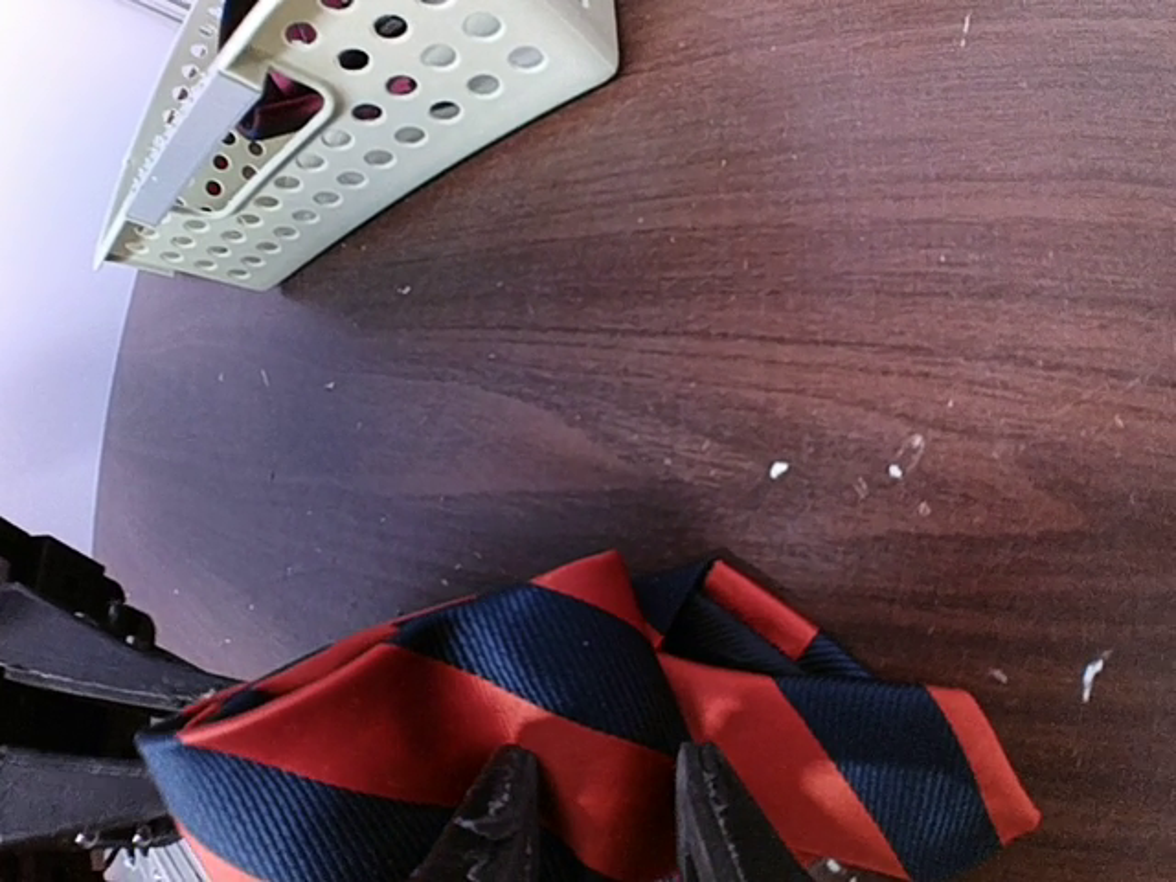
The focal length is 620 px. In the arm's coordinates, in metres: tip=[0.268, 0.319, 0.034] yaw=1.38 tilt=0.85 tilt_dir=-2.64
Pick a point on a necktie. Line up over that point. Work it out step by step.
Necktie: at (324, 770)
Spot straight below the gripper: (606, 771)
Offset right in the image ≈ -0.022 m
Offset up in the image ≈ 0.004 m
Image right, in the arm's axes = (cos(yaw), sin(yaw)) = (cos(1.38), sin(1.38)) = (0.190, 0.982)
Image up, in the arm's axes = (-sin(yaw), cos(yaw)) = (-0.982, 0.190)
Move = offset right * image right + offset up * image up = -0.022 * (0.190, 0.982) + 0.004 * (-0.982, 0.190) = (-0.008, -0.021) m
New position = tip + move = (0.268, 0.319) + (-0.008, -0.021) = (0.260, 0.298) m
Length of the move = sqrt((-0.008)^2 + (-0.021)^2) = 0.022 m
Lined up already (within 0.02 m)? 0.022 >= 0.02, so no
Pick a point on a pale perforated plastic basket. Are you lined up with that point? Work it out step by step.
Pale perforated plastic basket: at (423, 81)
Spot straight below the gripper: (606, 771)
Offset right in the image ≈ -0.042 m
Offset up in the image ≈ 0.152 m
Image right, in the arm's axes = (cos(yaw), sin(yaw)) = (cos(1.38), sin(1.38)) = (0.190, 0.982)
Image up, in the arm's axes = (-sin(yaw), cos(yaw)) = (-0.982, 0.190)
Move = offset right * image right + offset up * image up = -0.042 * (0.190, 0.982) + 0.152 * (-0.982, 0.190) = (-0.157, -0.012) m
New position = tip + move = (0.268, 0.319) + (-0.157, -0.012) = (0.111, 0.307) m
Length of the move = sqrt((-0.157)^2 + (-0.012)^2) = 0.157 m
Lined up (within 0.02 m)? 0.157 >= 0.02, so no
